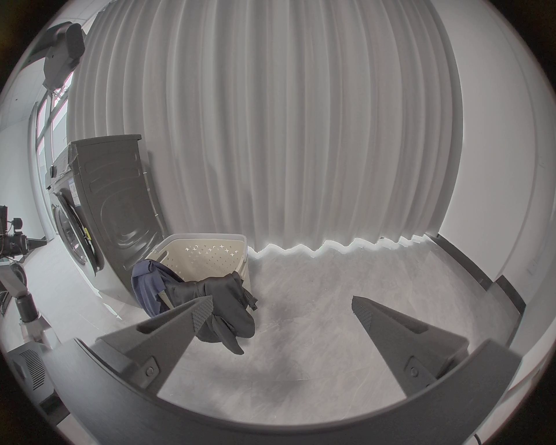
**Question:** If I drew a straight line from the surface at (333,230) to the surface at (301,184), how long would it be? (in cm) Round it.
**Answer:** 40 cm

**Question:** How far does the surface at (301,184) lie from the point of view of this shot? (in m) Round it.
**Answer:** 0.84 m

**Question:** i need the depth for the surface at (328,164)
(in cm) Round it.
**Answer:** 74 cm

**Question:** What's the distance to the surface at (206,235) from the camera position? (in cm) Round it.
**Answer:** 59 cm

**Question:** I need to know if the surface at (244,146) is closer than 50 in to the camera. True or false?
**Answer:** true

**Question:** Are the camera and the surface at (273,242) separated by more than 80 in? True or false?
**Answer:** false

